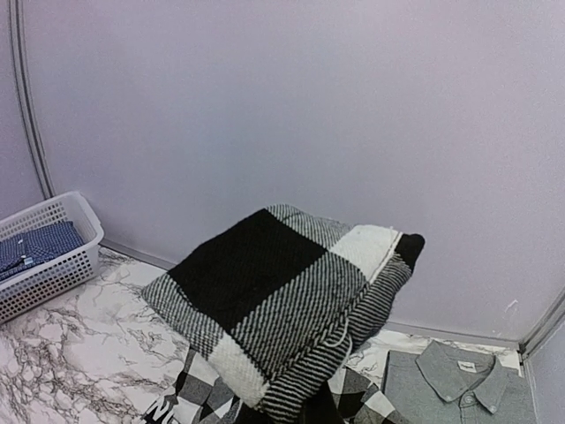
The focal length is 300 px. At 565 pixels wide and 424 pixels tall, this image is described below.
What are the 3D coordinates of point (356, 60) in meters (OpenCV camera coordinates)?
(0.097, -0.179, 0.327)

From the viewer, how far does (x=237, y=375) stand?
0.206 ft

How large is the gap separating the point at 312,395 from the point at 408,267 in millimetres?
50

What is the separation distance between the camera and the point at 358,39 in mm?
313

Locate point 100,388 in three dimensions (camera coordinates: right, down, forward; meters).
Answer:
(-0.266, 0.271, 0.353)

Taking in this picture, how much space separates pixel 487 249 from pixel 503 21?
322mm

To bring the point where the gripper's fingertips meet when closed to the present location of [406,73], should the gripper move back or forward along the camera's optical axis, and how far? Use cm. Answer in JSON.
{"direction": "forward", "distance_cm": 22.1}

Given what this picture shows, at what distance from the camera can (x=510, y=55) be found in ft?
0.831

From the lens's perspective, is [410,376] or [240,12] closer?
[240,12]

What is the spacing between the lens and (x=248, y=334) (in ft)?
0.219

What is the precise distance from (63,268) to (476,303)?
749mm

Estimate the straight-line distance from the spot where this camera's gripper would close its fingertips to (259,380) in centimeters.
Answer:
3.7

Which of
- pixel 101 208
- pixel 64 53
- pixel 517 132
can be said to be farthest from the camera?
pixel 101 208

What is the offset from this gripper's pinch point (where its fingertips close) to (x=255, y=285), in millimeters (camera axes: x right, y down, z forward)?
(-6, -32, -18)

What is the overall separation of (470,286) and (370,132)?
309mm

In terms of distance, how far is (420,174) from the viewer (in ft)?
1.212

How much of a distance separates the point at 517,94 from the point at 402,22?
169mm

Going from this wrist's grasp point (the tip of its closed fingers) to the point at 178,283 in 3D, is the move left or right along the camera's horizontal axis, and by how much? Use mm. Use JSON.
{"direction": "left", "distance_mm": 28}

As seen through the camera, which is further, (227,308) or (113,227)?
(113,227)

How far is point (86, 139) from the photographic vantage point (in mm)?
539

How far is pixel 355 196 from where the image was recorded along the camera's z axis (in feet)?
1.366

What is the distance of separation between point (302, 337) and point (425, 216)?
39.0 cm

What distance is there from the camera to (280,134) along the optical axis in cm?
40.8

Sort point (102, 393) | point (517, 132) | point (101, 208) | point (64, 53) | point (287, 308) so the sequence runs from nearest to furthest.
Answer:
1. point (287, 308)
2. point (517, 132)
3. point (102, 393)
4. point (64, 53)
5. point (101, 208)

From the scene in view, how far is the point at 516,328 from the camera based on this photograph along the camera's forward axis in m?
0.430

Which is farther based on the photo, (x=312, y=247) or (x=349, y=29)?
(x=349, y=29)

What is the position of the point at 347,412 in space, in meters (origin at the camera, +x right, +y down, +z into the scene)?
(0.098, 0.276, 0.344)
